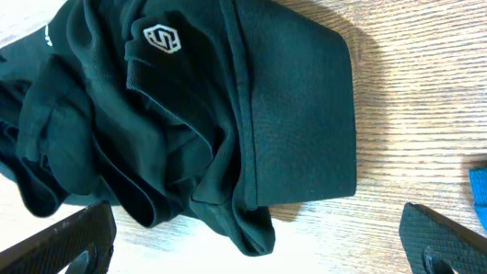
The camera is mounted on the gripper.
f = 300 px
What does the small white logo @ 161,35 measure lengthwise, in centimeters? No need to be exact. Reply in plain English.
The actual length of the small white logo @ 161,35 is close to 2 centimeters.
